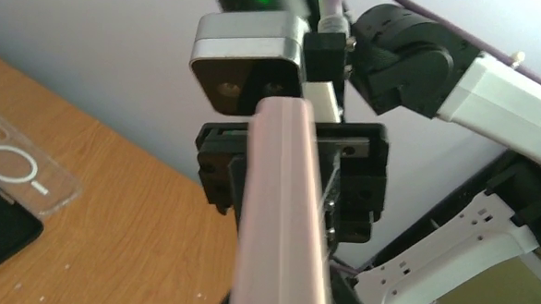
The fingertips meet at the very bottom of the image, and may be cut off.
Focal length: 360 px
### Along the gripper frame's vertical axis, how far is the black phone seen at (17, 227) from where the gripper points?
down 14.6 centimetres

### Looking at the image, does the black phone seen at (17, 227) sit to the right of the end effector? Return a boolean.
false

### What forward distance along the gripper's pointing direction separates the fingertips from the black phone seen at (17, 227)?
22.5 centimetres

